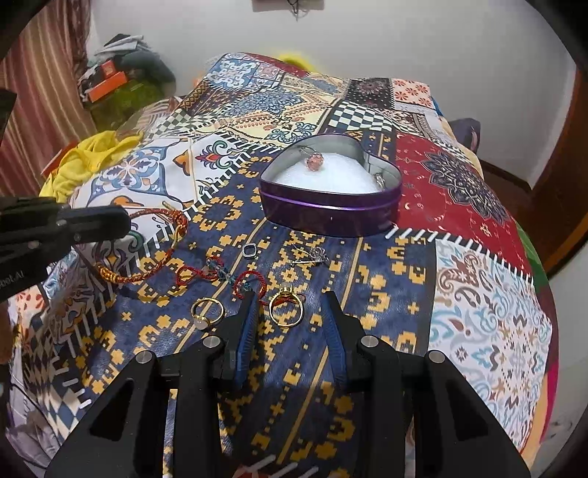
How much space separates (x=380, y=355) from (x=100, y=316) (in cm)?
15.8

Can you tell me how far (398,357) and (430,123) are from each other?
591 millimetres

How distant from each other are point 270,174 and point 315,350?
0.394ft

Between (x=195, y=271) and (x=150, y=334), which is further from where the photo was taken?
(x=195, y=271)

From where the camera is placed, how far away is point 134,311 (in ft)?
0.37

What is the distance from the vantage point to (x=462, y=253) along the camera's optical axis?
0.398ft

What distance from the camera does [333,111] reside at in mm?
279

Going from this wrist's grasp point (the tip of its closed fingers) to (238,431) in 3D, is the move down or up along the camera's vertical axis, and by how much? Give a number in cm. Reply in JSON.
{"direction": "down", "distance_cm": 4.7}

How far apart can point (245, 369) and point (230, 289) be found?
6.6cm

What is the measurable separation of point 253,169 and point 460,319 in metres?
0.21

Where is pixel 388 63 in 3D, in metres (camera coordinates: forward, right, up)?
(0.906, 0.591, 1.040)

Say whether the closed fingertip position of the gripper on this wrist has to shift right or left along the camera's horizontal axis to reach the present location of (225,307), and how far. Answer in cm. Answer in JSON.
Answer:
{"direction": "left", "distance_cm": 3.7}

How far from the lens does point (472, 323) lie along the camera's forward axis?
90 millimetres

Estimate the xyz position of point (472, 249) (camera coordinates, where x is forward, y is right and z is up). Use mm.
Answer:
(123, 134, -4)

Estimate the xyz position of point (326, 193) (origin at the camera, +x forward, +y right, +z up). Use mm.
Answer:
(131, 24, 30)

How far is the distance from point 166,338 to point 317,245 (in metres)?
0.11

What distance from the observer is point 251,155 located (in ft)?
0.77

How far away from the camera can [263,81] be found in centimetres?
49.3

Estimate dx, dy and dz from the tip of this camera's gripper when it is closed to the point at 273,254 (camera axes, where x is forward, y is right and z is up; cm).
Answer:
(1.8, -0.9, 2.9)

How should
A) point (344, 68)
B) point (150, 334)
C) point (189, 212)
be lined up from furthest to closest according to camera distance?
point (344, 68)
point (189, 212)
point (150, 334)

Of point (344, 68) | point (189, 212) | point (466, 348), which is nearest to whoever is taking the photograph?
point (466, 348)

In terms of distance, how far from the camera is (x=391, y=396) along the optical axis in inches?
1.97

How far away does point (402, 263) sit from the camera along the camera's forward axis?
12.6cm

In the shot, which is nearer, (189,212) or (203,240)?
(203,240)

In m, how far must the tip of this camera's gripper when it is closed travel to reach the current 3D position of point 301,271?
0.02

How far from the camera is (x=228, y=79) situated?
19.50 inches

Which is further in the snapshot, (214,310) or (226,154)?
(226,154)
